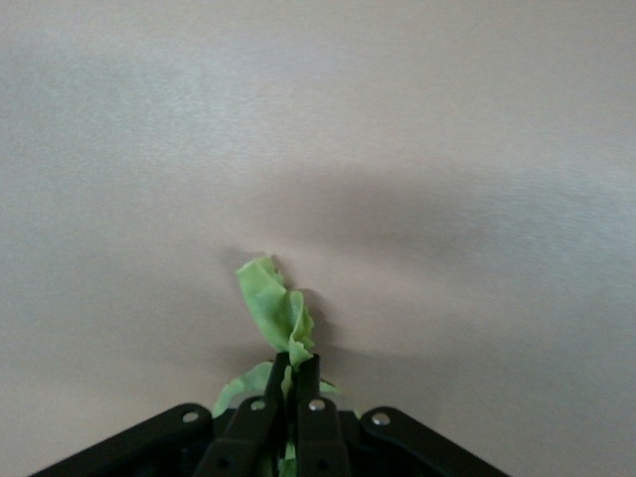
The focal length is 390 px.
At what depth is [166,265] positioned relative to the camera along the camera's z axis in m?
0.165

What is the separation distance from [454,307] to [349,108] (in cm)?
9.2

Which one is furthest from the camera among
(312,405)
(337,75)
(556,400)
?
(556,400)

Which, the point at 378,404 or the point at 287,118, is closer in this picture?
the point at 287,118

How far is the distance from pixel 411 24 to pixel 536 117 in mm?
59

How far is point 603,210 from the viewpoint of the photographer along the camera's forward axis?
0.151 metres

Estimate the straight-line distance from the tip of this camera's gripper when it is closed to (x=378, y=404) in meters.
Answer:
0.038

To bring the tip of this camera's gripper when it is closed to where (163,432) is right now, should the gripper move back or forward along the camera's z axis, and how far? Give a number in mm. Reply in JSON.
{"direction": "back", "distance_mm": 59}

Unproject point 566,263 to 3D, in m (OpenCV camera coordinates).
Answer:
(0.100, 0.009, 0.156)

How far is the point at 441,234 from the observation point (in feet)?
0.513

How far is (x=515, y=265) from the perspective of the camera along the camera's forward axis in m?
0.157

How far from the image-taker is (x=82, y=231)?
0.163 meters

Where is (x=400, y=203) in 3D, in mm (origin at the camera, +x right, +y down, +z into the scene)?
(32, -16, 155)

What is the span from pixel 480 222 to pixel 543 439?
105 mm

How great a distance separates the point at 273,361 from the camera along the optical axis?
0.170 m

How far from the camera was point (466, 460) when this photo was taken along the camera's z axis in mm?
95

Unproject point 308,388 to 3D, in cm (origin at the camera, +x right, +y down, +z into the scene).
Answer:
(-0.4, 5.0, 13.3)

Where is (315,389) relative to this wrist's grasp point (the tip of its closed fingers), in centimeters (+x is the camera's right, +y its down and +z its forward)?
(0.8, -1.1, -3.0)

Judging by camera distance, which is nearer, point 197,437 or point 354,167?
point 197,437

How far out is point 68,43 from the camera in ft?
0.489

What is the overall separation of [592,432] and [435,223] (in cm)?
11.9

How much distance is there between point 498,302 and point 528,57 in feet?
0.315

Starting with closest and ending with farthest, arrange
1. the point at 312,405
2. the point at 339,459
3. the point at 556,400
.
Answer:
1. the point at 339,459
2. the point at 312,405
3. the point at 556,400

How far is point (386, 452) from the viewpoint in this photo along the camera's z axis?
10.2cm

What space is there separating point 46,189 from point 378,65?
0.145 metres

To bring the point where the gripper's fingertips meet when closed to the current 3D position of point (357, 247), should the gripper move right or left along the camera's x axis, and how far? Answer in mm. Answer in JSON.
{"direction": "right", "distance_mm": 25}
